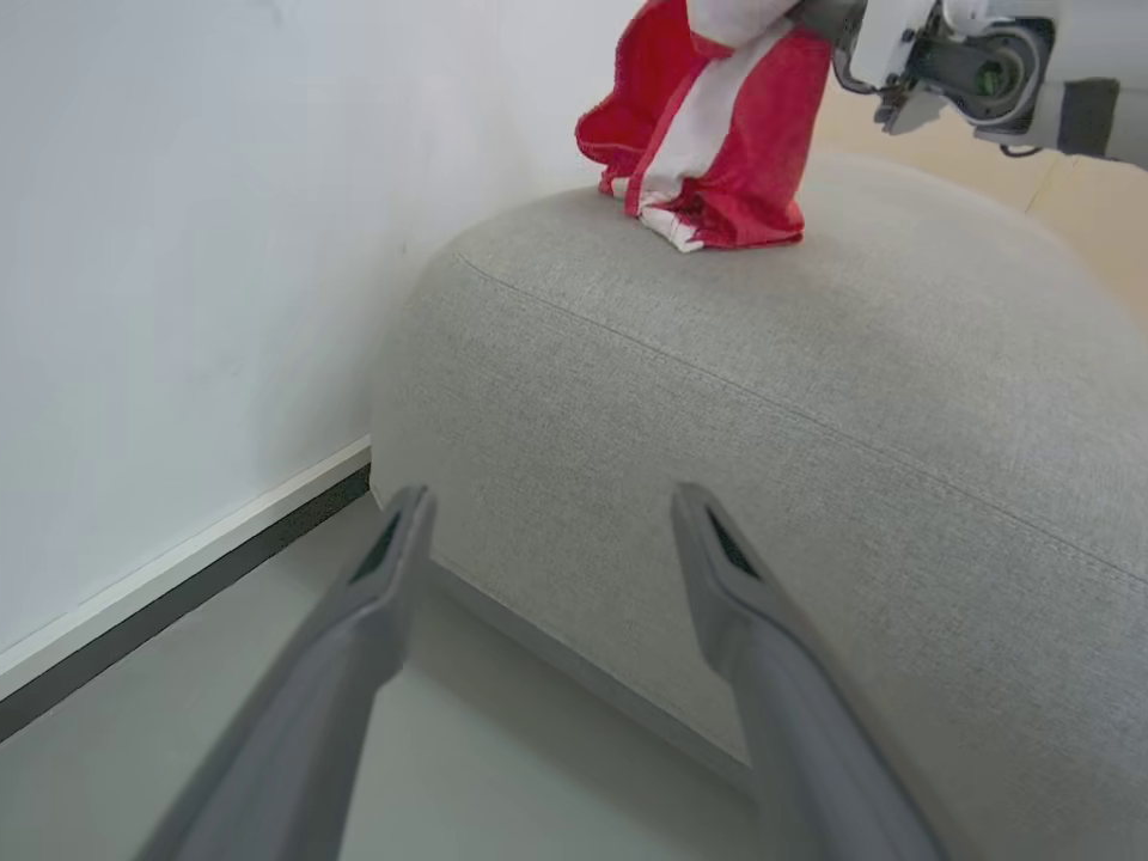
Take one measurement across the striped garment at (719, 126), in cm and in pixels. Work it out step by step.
Real size ≈ 15.3 cm
Opposite edges: (575, 126), (813, 126)
Size in the image = 813 − 575 = 238 px
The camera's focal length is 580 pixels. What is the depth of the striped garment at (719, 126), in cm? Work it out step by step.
Depth = focal length × real size / size in the image = 580 × 15.3 / 238 = 37.3 cm
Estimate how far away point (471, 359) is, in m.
0.358
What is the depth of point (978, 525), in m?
0.268
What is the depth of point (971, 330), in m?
0.342
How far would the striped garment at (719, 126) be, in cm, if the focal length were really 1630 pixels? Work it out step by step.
Depth = focal length × real size / size in the image = 1630 × 15.3 / 238 = 104.8 cm
